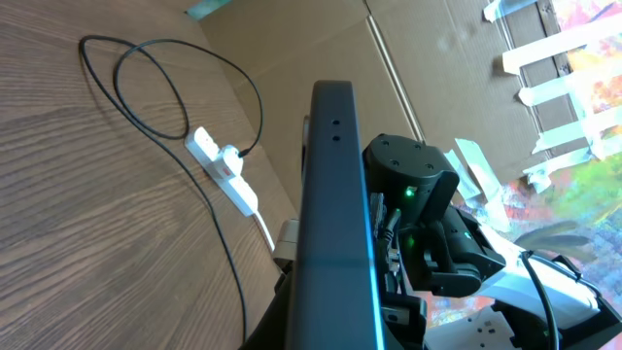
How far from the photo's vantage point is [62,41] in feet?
1.314

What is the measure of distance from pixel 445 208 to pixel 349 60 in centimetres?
72.1

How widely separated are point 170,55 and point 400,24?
59.0cm

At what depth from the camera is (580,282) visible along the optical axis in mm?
374

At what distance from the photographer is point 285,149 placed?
38.49 inches

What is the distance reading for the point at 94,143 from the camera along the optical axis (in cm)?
37.9

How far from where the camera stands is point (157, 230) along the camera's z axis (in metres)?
0.415

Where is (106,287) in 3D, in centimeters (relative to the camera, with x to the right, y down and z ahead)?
(-20.7, 11.3, 31.6)

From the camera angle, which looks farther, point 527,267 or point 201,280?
point 201,280

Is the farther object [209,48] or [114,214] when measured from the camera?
[209,48]

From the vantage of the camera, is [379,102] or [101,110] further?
[379,102]

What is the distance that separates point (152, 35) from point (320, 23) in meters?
0.443

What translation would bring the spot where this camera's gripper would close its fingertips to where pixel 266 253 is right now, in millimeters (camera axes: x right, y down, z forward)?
(-97, 135, 591)

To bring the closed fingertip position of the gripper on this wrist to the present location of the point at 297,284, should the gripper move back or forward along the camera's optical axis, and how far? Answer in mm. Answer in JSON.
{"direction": "back", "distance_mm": 32}

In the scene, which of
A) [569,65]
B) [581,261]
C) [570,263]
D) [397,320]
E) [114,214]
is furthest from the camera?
[581,261]

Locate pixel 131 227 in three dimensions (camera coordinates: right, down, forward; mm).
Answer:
(-217, 63, 378)

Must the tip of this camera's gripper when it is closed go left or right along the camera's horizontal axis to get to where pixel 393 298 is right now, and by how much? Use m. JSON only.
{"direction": "right", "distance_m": 0.053}

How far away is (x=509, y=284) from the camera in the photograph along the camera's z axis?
1.039 feet

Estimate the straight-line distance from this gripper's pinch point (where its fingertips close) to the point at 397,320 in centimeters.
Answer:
12.9

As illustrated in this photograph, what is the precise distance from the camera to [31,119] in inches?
12.52

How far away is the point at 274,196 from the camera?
0.883 metres

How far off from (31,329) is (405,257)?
1.022 feet

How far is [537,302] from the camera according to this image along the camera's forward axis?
0.346 meters

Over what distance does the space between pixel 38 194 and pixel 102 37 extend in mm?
300

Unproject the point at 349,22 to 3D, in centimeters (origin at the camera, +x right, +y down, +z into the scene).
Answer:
(10.2, -41.8, 86.1)

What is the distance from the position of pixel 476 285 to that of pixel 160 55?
65.4cm

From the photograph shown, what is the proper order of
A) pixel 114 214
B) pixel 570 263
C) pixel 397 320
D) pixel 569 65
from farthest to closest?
1. pixel 569 65
2. pixel 570 263
3. pixel 114 214
4. pixel 397 320
